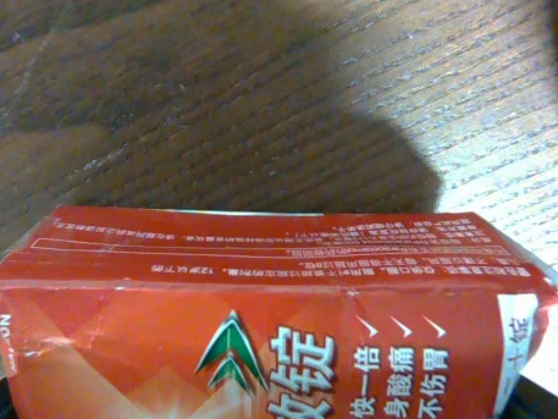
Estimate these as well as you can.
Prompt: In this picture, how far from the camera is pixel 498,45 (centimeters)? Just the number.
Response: 8.3

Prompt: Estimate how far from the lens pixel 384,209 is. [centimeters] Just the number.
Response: 9.1

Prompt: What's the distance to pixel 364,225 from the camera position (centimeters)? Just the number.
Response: 7.8

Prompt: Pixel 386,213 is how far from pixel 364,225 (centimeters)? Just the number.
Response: 1.6

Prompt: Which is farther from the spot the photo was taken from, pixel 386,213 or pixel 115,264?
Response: pixel 386,213

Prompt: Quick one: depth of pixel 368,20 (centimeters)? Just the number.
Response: 7.9

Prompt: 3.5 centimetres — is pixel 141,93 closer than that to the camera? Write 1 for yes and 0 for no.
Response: 0

